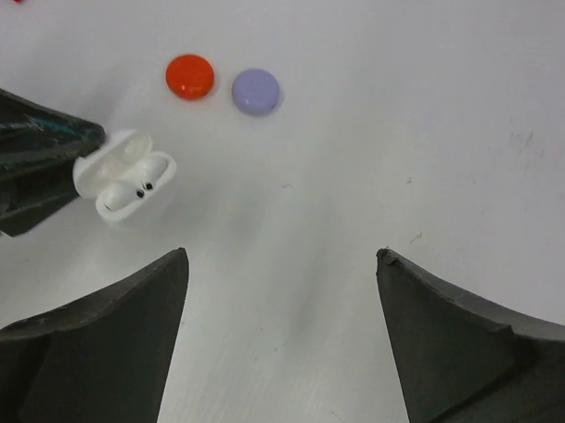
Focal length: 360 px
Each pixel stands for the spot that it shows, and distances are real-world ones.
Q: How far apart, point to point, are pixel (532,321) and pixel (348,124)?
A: 32.6 centimeters
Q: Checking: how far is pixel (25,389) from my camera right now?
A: 5.8 centimeters
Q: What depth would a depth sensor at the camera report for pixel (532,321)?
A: 7.7 centimeters
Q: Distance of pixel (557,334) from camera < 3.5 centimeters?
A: No
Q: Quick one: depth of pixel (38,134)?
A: 17.9 centimeters
